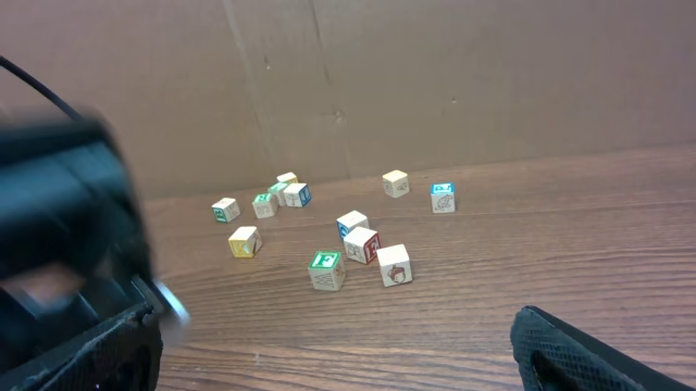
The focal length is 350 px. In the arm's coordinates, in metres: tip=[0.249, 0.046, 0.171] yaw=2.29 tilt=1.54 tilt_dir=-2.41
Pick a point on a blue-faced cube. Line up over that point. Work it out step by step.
Blue-faced cube: at (440, 189)
Spot straight below the gripper: below the image
Offset right in the image ≈ 0.097 m
Offset up in the image ≈ 0.364 m
Image right, in the arm's axes = (cos(yaw), sin(yaw)) = (cos(2.29), sin(2.29)) = (-0.659, 0.752)
Image up, in the arm's axes = (-sin(yaw), cos(yaw)) = (-0.752, -0.659)
Move = offset right × image right + offset up × image up = 0.097 × (-0.659, 0.752) + 0.364 × (-0.752, -0.659) = (-0.338, -0.167) m
Target = tip + move = (0.249, 0.046) + (-0.338, -0.167) = (-0.089, -0.121) m
Length of the move = √((-0.338)² + (-0.167)²) = 0.377 m
Lined up already (within 0.02 m)? 0.377 ≥ 0.02, so no
